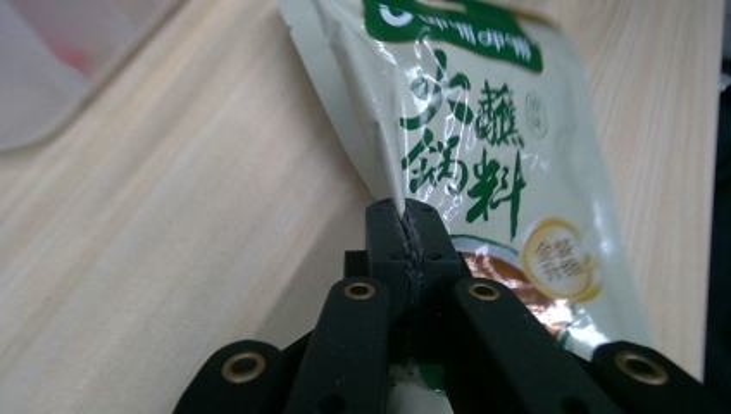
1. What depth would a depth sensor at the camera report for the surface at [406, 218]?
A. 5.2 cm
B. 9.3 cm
B. 9.3 cm
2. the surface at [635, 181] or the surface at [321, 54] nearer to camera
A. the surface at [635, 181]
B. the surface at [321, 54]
B. the surface at [321, 54]
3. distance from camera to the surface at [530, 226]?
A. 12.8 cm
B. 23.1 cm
A. 12.8 cm
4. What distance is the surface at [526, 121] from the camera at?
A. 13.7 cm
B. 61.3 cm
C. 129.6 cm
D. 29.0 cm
A. 13.7 cm
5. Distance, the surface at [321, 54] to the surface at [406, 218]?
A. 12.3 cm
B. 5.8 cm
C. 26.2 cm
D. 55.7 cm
B. 5.8 cm
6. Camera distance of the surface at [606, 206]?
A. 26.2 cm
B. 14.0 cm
B. 14.0 cm
